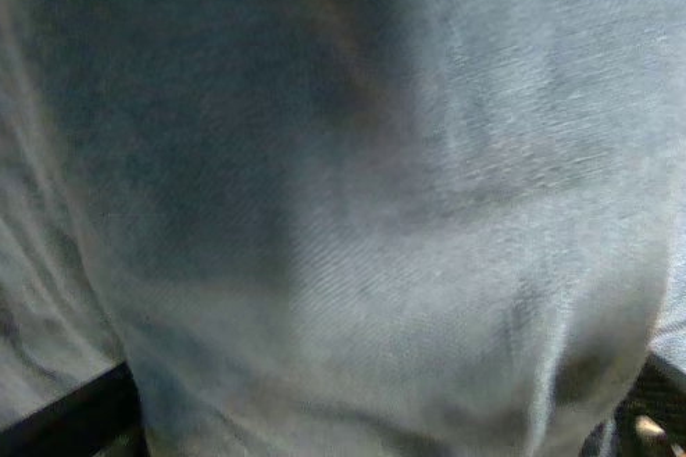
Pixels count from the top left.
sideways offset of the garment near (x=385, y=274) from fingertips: right by 2 mm
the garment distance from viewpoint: 73 mm
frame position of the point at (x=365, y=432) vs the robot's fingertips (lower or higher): lower
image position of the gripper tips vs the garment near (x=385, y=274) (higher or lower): lower
